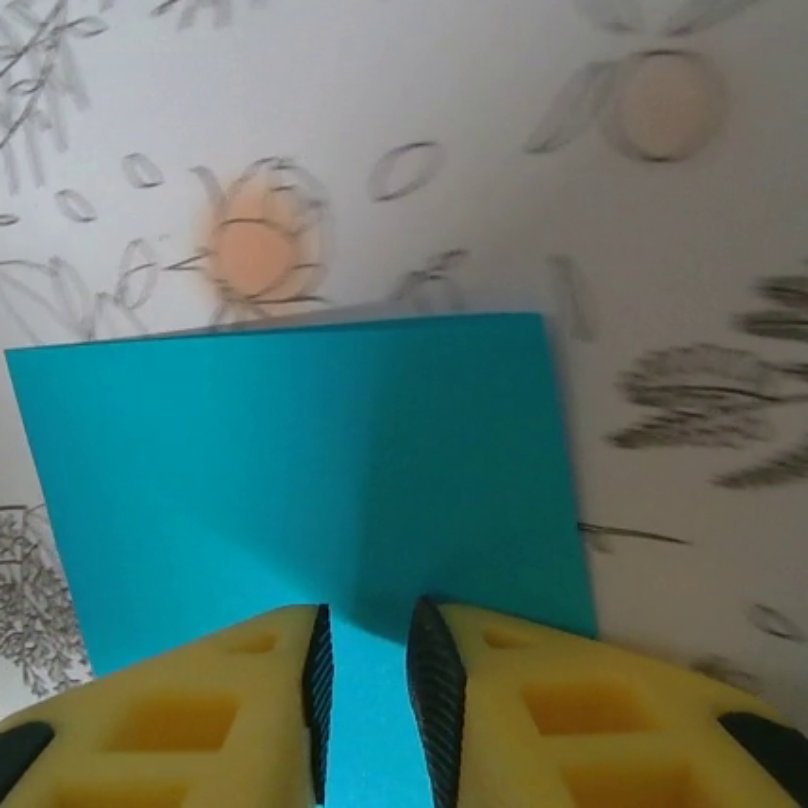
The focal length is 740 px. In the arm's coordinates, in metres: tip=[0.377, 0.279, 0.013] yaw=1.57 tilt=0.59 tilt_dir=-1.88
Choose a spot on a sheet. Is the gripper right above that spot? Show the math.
Sheet: pixel (295, 469)
Spot straight below the gripper: (392, 627)
Gap right in the image ≈ -0.014 m
Gap up in the image ≈ 0.019 m
Image right, in the arm's axes = (cos(yaw), sin(yaw)) = (cos(1.57), sin(1.57)) = (0.001, 1.000)
Image up, in the arm's axes = (-sin(yaw), cos(yaw)) = (-1.000, 0.001)
Move = gap right × image right + gap up × image up = -0.014 × (0.001, 1.000) + 0.019 × (-1.000, 0.001) = (-0.019, -0.014) m
New position = tip + move = (0.377, 0.279) + (-0.019, -0.014) = (0.358, 0.265) m
Length of the move = √((-0.019)² + (-0.014)²) = 0.024 m
Lined up (within 0.02 m)? 0.024 ≥ 0.02, so no
